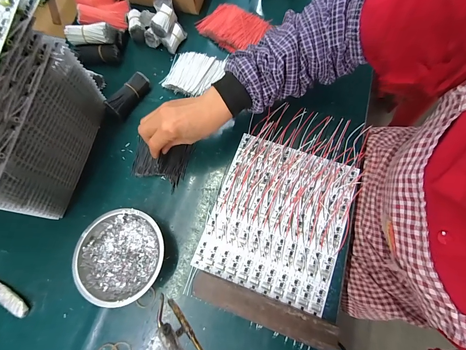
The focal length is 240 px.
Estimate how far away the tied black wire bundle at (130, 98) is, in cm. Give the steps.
Edges: (109, 112), (147, 77)
Physical size ~ 9.5 cm
Size in the image = sqrt((147 - 109)**2 + (112 - 77)**2) = 52 px
Depth = focal length * physical size / size in the image = 240 * 9.5 / 52 = 43.8 cm
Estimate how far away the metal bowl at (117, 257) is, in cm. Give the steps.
Edges: (117, 209), (117, 307)
Physical size ~ 14.5 cm
Size in the image = 307 - 209 = 98 px
Depth = focal length * physical size / size in the image = 240 * 14.5 / 98 = 35.5 cm
